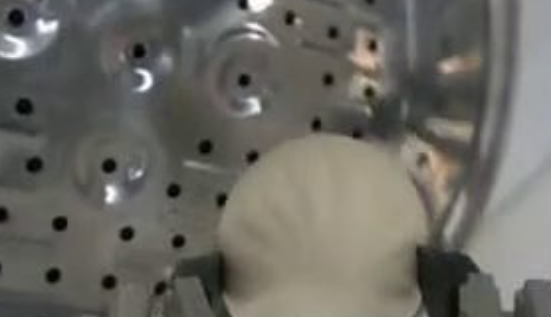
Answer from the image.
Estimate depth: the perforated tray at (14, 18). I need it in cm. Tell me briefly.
The distance from the camera to the perforated tray at (14, 18) is 26.2 centimetres.
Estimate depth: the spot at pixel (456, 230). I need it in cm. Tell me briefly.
The distance from the camera to the spot at pixel (456, 230) is 28.6 centimetres.
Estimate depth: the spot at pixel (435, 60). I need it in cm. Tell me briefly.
The distance from the camera to the spot at pixel (435, 60) is 31.3 centimetres.
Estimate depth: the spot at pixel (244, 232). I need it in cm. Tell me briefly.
The distance from the camera to the spot at pixel (244, 232) is 23.2 centimetres.
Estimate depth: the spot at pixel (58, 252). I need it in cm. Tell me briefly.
The distance from the camera to the spot at pixel (58, 252) is 28.7 centimetres.
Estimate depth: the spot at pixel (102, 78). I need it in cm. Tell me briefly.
The distance from the camera to the spot at pixel (102, 78) is 28.0 centimetres.
